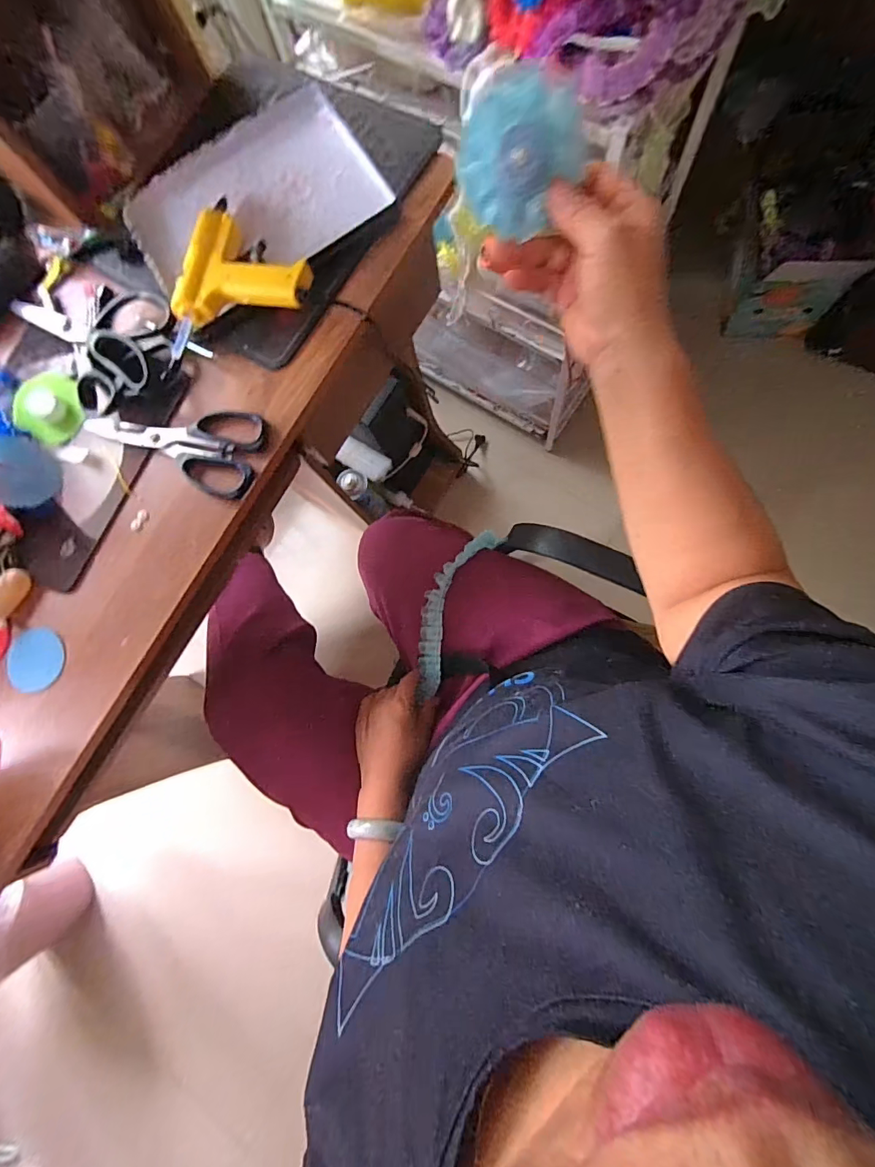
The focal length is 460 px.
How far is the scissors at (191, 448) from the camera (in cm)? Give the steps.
Edges: (89, 417), (244, 495)
Real span across the view ≈ 16.6 cm
Span in pixels = sqrt((244 - 89)^2 + (495 - 417)^2) = 174 px
Distance from the camera = focal length * real span / span in pixels = 460 * 16.6 / 174 = 43.9 cm
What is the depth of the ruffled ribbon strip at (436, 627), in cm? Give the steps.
Edges: (488, 531), (417, 699)
Real span across the view ≈ 22.6 cm
Span in pixels = sqrt((488 - 417)^2 + (699 - 531)^2) = 182 px
Distance from the camera = focal length * real span / span in pixels = 460 * 22.6 / 182 = 57.1 cm
